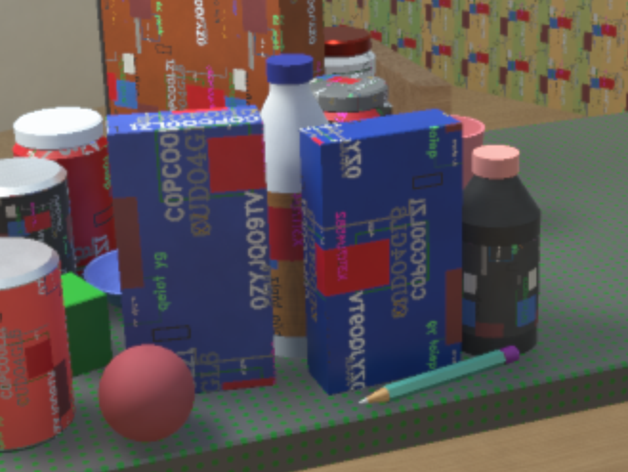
[INFO] depth at the ball seen at <146, 392>: 76 centimeters.
[INFO] the can seen at <2, 343> vs the point at <251, 90> closest: The can seen at <2, 343>.
[INFO] lens-to-point at <20, 459> distance: 78 centimeters.
[INFO] farther target (the point at <58, 163>, the point at <266, 270>): The point at <58, 163>.
[INFO] straight-line distance the ball seen at <146, 392> to the can seen at <2, 343>: 9 centimeters.
[INFO] closest between the point at <222, 20> and the point at <317, 314>: The point at <317, 314>.
[INFO] the bottle seen at <499, 255> depth estimate: 85 centimeters.
